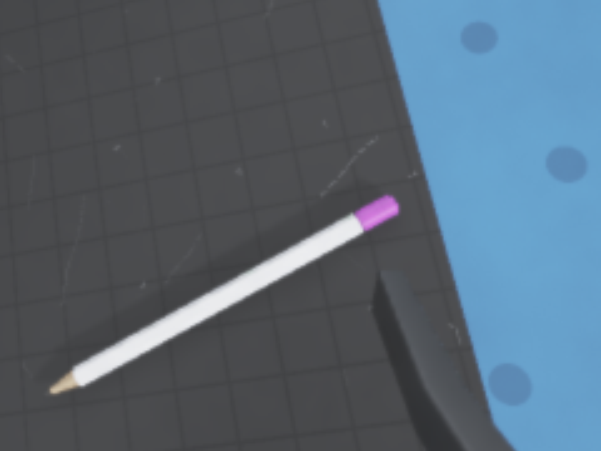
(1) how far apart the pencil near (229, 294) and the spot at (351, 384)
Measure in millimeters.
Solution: Approximately 52 millimeters
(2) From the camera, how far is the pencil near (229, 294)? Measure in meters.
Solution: Approximately 0.246 meters
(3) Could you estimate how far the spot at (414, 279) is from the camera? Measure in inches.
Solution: Approximately 9.9 inches
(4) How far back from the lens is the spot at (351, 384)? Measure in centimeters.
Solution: Approximately 24.8 centimeters
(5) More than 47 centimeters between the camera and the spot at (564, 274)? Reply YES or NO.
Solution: NO
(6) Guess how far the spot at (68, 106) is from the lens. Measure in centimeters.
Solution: Approximately 26.5 centimeters
